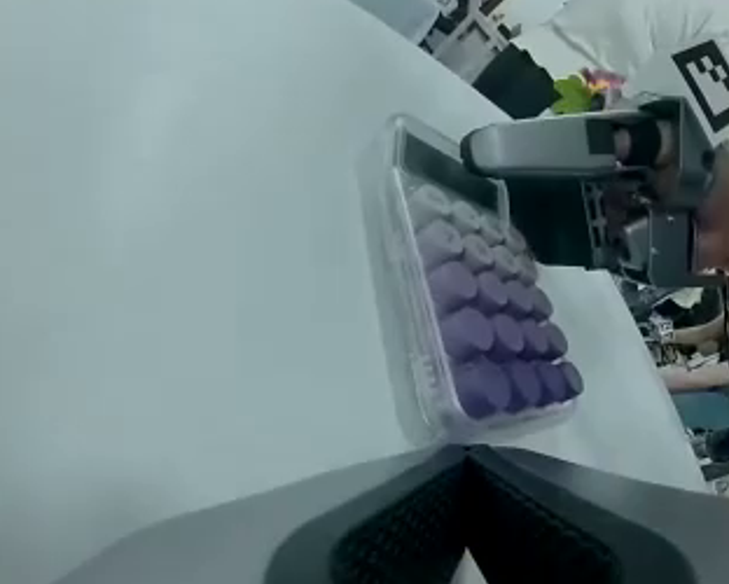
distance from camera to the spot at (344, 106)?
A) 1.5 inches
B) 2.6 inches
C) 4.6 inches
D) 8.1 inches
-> D
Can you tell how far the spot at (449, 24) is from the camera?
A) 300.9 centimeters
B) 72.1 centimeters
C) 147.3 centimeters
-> A
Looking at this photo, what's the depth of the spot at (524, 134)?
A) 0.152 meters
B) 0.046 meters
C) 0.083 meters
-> A
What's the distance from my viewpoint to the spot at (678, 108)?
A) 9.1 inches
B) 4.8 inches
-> B
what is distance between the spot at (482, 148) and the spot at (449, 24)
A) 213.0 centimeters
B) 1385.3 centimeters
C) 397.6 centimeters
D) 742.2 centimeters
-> C
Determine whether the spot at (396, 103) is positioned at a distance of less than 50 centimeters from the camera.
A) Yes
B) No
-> A
